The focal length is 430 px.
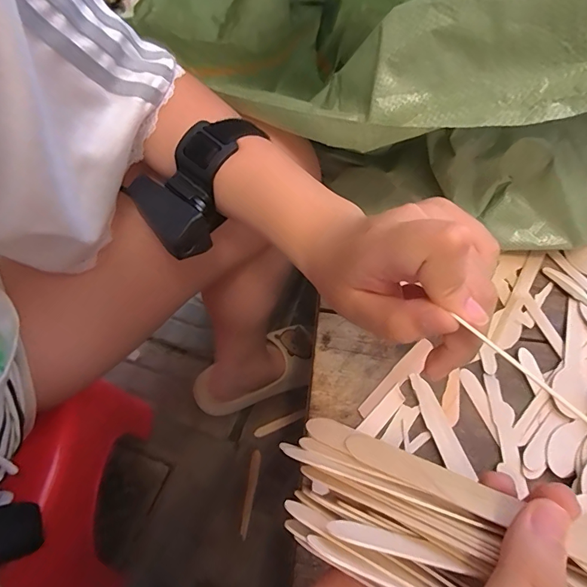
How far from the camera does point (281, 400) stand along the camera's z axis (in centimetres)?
73.2

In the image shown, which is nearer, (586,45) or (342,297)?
(342,297)

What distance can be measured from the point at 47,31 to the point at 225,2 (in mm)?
236

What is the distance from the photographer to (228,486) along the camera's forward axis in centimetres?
66.8

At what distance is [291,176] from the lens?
283mm

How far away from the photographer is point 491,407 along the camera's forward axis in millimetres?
344

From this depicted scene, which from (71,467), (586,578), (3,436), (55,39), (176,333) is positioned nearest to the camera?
(586,578)

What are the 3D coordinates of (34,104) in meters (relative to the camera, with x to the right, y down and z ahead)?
(-0.141, -0.103, 0.232)

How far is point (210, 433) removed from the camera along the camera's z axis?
2.321ft

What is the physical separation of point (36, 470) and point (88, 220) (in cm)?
28.7

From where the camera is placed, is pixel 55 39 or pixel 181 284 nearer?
pixel 55 39

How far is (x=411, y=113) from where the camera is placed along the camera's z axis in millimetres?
302

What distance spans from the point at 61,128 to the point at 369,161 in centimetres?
26.9

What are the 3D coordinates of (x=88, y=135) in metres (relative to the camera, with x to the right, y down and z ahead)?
(-0.137, -0.106, 0.285)

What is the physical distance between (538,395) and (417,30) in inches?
11.41

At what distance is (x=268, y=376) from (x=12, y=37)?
0.55 metres

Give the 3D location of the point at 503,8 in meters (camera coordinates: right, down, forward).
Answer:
(0.122, -0.167, 0.250)

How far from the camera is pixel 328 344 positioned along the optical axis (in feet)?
1.19

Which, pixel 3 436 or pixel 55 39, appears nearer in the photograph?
pixel 55 39

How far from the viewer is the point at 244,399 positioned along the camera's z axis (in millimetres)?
707

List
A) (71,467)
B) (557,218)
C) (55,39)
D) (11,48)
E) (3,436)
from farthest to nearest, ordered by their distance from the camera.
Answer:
(71,467)
(557,218)
(3,436)
(55,39)
(11,48)

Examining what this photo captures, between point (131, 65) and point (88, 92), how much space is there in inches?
1.50

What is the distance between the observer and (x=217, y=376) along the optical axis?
686mm
